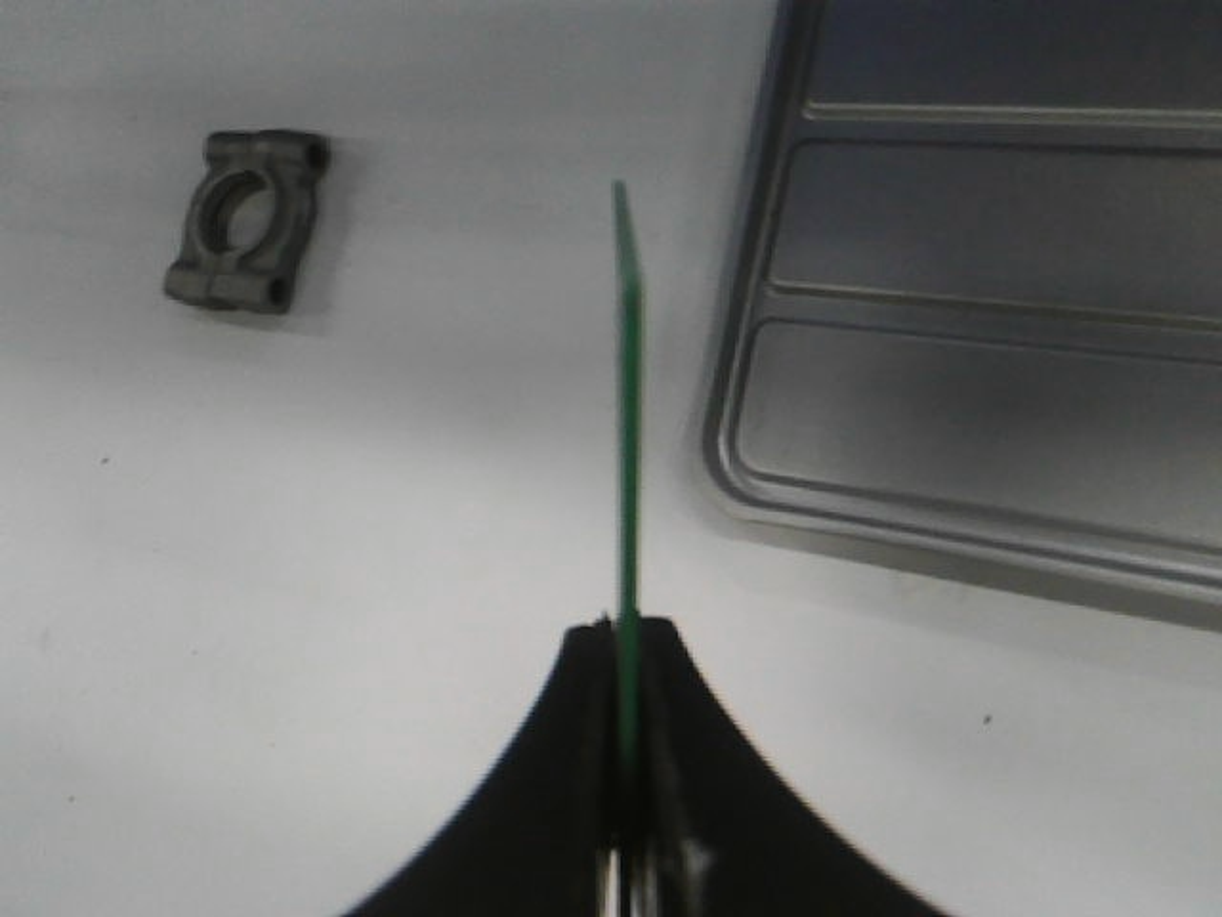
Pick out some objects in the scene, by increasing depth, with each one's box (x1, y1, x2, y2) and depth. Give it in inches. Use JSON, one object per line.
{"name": "gray metal tray", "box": [705, 0, 1222, 590], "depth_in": 8.4}
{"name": "dark gray clamp", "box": [164, 130, 330, 313], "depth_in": 10.7}

